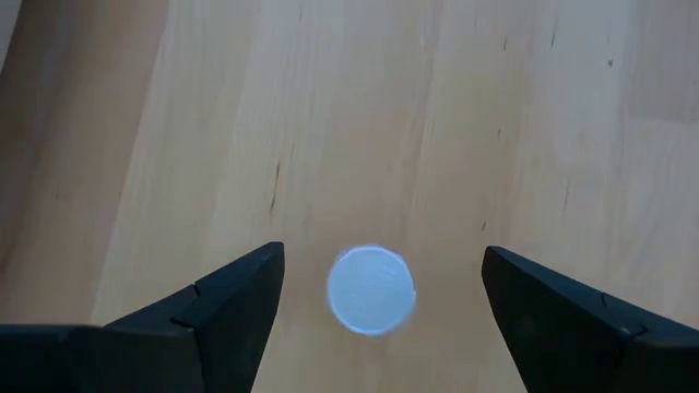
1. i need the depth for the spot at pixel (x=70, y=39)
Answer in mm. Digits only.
179
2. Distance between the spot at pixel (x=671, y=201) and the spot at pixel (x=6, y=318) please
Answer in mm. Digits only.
324
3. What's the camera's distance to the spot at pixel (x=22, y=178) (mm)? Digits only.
173
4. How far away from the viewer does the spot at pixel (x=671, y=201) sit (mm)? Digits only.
169
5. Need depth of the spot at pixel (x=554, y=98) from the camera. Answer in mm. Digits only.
174
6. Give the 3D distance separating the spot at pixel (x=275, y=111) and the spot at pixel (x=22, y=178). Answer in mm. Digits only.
130
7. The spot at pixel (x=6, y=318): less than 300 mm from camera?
Yes
